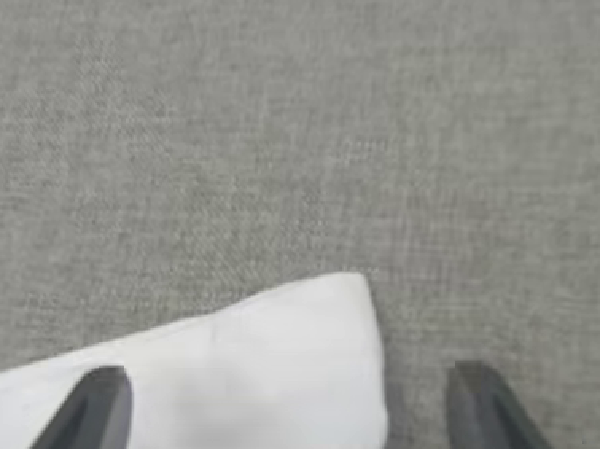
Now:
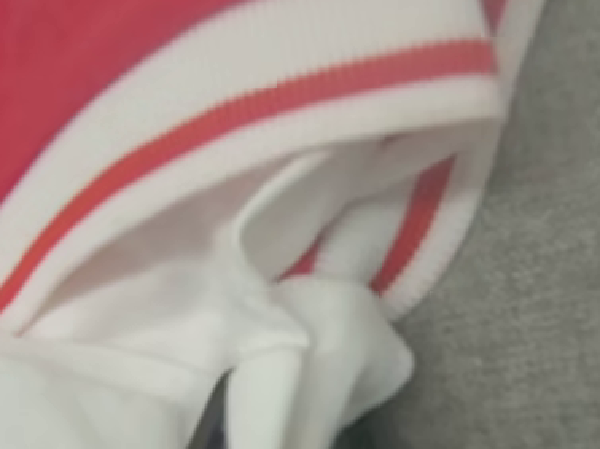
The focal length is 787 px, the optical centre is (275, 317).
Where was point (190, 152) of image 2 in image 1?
out of view
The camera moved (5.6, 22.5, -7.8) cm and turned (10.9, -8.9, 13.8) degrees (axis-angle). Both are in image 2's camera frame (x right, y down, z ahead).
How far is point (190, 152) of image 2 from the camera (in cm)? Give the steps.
Match in image 1: out of view, so can't triangulate
Estimated depth ≈ 8.3 cm
